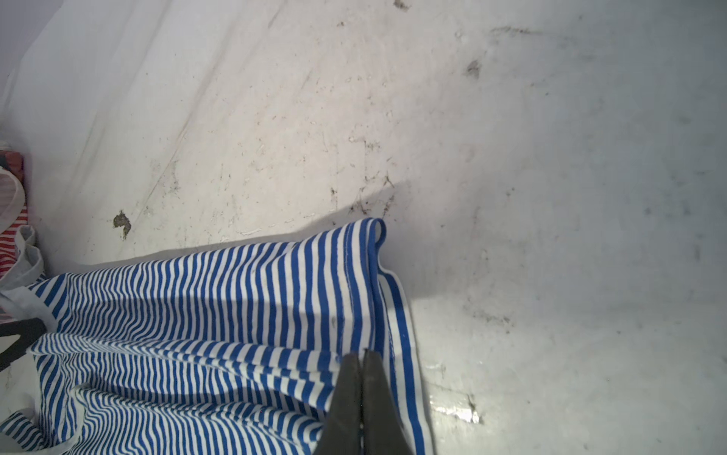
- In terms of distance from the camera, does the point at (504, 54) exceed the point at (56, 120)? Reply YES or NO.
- NO.
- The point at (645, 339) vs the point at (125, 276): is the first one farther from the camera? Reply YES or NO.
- NO.
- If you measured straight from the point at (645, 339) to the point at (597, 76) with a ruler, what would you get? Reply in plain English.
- The vector from the point at (645, 339) to the point at (597, 76) has a length of 10.1 centimetres.
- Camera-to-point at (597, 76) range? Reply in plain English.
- The point at (597, 76) sits 10.7 centimetres from the camera.
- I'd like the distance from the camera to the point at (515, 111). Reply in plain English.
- The distance from the camera to the point at (515, 111) is 11.8 centimetres.
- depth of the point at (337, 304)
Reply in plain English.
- From the lens, the point at (337, 304) is about 14.7 centimetres away.
